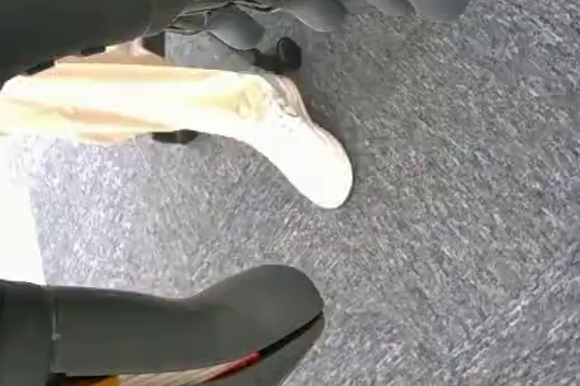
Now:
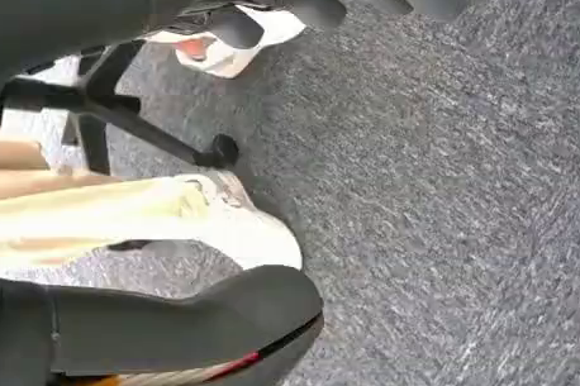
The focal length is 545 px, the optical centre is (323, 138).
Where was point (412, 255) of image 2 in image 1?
[476, 197]
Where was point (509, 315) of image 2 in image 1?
[575, 280]
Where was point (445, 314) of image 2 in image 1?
[500, 265]
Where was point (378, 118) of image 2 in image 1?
[464, 44]
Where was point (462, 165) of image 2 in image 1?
[554, 110]
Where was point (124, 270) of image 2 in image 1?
[165, 162]
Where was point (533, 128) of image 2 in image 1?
out of view
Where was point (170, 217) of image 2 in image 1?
[226, 111]
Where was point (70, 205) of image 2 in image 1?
[124, 81]
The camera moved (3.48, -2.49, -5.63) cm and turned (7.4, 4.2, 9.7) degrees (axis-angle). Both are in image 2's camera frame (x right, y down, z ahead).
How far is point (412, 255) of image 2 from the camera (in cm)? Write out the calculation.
Match in image 1: (476, 197)
Lens distortion: small
With the camera's turn undone = (476, 197) rotated by (-7.4, -4.2, -9.7) degrees = (450, 244)
Shift in x = 450 - 412 = 38 px
Pixels from centre = 450 - 323 = 127 px
Depth = (focal length * move right - pixels from centre * move ahead) / shift = (545 * 3.48 - 127 * (-5.63)) / 38 = (1896.6 - (-715.01)) / 38 = 2611.61 / 38 = 68.7 cm
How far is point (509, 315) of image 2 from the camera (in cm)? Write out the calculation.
Match in image 1: (575, 280)
Lens distortion: small
With the camera's turn undone = (575, 280) rotated by (-7.4, -4.2, -9.7) degrees = (563, 310)
Shift in x = 563 - 509 = 54 px
Pixels from centre = 563 - 323 = 240 px
Depth = (focal length * move right - pixels from centre * move ahead) / shift = (545 * 3.48 - 240 * (-5.63)) / 54 = (1896.6 - (-1351.2)) / 54 = 3247.8 / 54 = 60.1 cm
